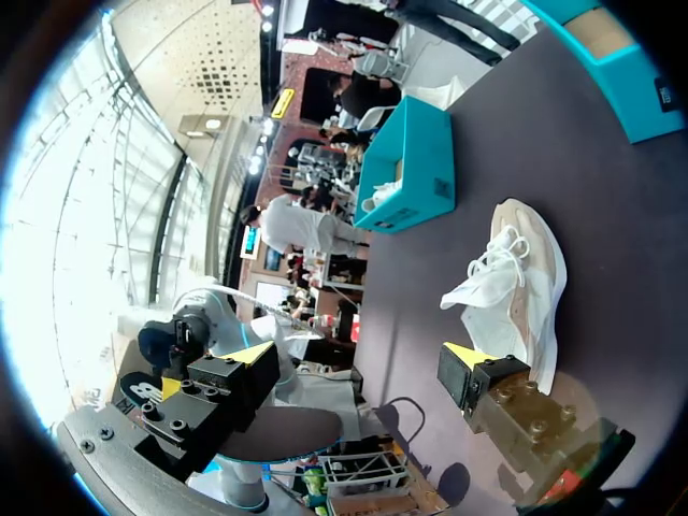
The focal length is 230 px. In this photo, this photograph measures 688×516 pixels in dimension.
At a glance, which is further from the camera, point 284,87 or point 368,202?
point 284,87

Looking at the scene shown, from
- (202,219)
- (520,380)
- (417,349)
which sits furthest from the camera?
(202,219)

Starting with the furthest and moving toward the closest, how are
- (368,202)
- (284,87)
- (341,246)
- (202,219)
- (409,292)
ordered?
(202,219) → (284,87) → (341,246) → (368,202) → (409,292)

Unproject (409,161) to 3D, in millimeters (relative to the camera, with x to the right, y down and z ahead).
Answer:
(104, -217, 437)

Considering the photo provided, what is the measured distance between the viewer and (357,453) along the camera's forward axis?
170.0 centimetres

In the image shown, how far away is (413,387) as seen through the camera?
0.507 metres

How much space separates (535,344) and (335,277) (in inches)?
107.47

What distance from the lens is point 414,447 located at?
42.0 centimetres

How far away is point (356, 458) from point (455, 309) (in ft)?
6.992

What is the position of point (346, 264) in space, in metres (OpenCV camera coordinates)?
(-0.164, 0.007, 2.867)

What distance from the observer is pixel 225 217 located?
19.857ft

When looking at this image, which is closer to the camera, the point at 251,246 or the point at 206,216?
the point at 206,216

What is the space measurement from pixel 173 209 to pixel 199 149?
1896 mm

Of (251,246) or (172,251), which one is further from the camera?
(251,246)

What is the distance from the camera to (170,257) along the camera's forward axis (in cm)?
474.7

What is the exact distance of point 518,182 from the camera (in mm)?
296

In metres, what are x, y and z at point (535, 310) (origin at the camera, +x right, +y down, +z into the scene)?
(0.191, 0.050, 0.187)

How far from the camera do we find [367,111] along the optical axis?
169.3 centimetres

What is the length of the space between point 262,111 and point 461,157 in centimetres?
690.4

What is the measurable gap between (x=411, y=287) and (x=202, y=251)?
7.031 metres

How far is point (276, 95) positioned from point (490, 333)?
7156 mm

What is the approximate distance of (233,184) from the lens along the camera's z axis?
19.122 feet

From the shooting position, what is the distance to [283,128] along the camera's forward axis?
5591 millimetres
